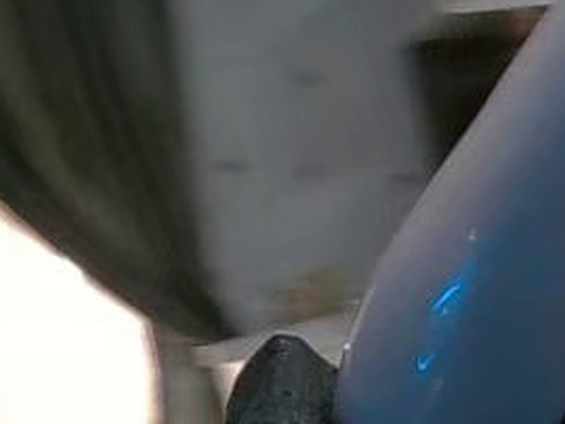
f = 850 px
(1) Does the gap between the lens and the point at <370, 404> exceed 18 cm?
Solution: no
(2) Does the point at <450, 292> sit beyond the 10 cm mark from the camera?
Solution: no
(3) The point at <377, 414> is how far from the point at <505, 248>? Answer in a sentence.
Solution: The distance from the point at <505, 248> to the point at <377, 414> is 1.8 cm.
(4) Measure how far the point at <450, 292> and the point at <370, 404> are from each other. Answer in a sentence.
Solution: Taking depth into account, the point at <450, 292> and the point at <370, 404> are 1.2 cm apart.
(5) Compute the depth of the point at <431, 309> in camera coordinates. Answer in a sentence.
Solution: By my estimate, the point at <431, 309> is 7.2 cm from the camera.
